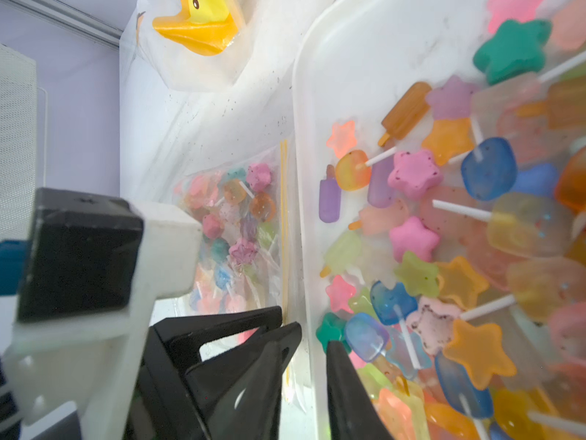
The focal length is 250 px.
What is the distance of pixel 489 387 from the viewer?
8.9 centimetres

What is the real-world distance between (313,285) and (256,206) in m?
0.082

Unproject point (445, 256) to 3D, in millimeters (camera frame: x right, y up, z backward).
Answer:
(69, -15, -110)

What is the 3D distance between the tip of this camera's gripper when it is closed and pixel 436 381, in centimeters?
6.3

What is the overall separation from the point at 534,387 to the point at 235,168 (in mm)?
234

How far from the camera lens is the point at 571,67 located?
82 mm

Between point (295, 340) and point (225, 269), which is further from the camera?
point (225, 269)

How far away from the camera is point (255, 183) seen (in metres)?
0.205

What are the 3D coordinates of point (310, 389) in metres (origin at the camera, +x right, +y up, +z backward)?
(0.013, -0.115, -0.183)

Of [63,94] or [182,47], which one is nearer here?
[182,47]

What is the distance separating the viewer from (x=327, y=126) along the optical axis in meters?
0.165

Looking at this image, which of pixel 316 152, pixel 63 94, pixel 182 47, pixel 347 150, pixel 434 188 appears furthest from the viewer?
pixel 63 94

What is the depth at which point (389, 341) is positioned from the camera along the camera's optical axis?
124mm

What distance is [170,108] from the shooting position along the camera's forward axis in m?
0.363

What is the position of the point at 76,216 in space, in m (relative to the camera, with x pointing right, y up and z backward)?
(-0.060, 0.001, -0.071)

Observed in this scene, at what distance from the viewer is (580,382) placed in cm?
7.5

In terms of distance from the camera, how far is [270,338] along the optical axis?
14.6cm

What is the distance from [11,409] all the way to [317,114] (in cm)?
18.5

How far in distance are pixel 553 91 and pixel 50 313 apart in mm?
174

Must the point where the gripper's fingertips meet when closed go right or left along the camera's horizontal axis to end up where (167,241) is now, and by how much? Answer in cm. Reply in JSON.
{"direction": "left", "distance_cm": 4.7}

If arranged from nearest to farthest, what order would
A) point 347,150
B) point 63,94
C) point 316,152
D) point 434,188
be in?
point 434,188, point 347,150, point 316,152, point 63,94

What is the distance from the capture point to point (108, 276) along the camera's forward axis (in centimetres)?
7.7

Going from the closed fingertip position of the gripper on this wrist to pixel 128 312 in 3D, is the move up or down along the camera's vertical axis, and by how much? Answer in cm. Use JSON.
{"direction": "up", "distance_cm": 2.1}

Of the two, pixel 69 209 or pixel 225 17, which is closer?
pixel 69 209

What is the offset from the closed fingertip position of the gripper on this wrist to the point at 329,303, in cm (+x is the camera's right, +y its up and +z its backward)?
(2.1, -0.2, -6.6)

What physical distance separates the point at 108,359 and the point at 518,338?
0.142 meters
